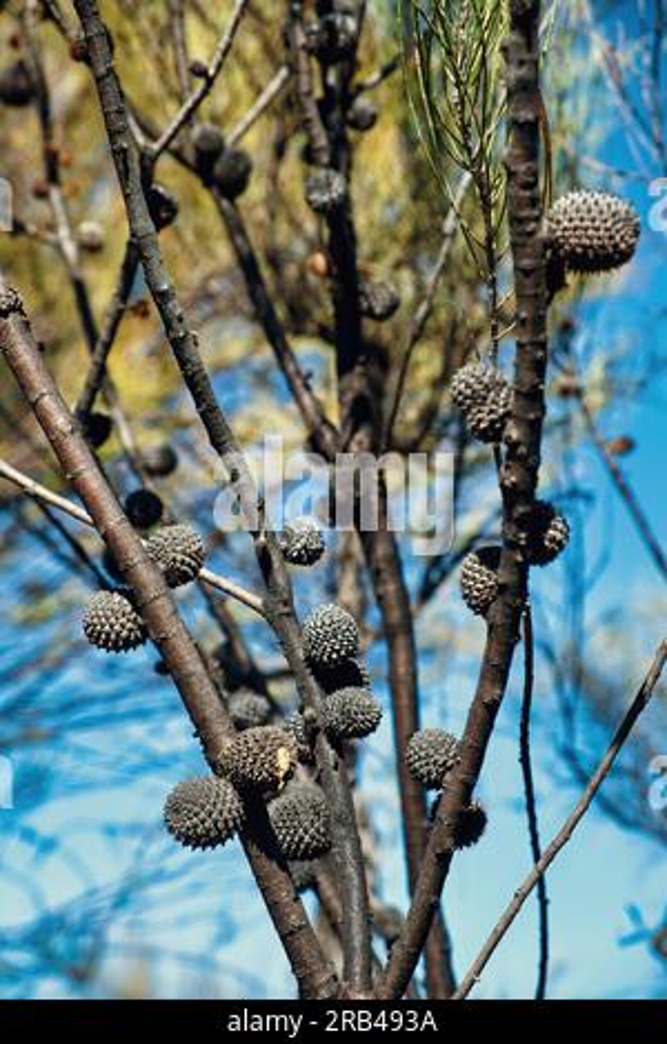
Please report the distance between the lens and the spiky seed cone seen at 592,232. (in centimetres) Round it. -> 50
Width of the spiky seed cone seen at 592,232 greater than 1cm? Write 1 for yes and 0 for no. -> 1
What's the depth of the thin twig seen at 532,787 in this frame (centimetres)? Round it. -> 58
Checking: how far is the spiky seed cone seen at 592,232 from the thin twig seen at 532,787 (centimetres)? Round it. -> 18
